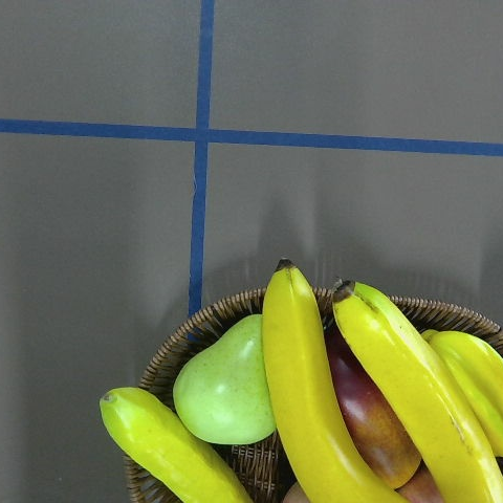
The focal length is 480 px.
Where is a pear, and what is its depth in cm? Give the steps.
Position in the image: (223, 381)
Endpoints: (215, 342), (228, 444)
Apparent span = √((228 − 215)² + (444 − 342)²) = 103 px
Physical span ≈ 6.6 cm
Depth = focal length × physical span ÷ apparent span = 480 × 6.6 ÷ 103 = 30.8 cm
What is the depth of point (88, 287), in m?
0.38
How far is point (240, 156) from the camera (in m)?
0.38
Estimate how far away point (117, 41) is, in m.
0.37
